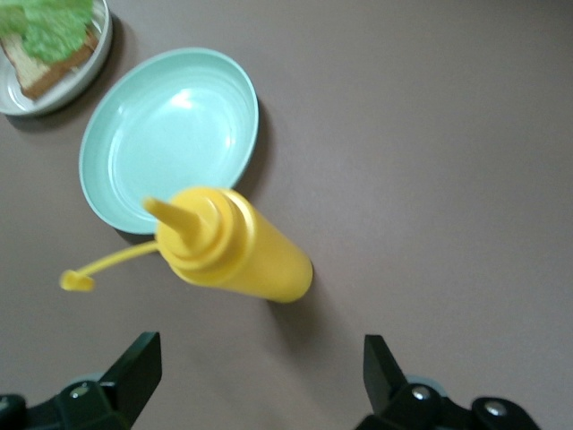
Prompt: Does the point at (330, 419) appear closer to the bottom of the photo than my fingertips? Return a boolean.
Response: True.

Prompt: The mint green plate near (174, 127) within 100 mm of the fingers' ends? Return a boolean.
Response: False

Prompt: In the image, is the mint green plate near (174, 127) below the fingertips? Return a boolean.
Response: False.

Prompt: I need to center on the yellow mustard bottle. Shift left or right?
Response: Left.

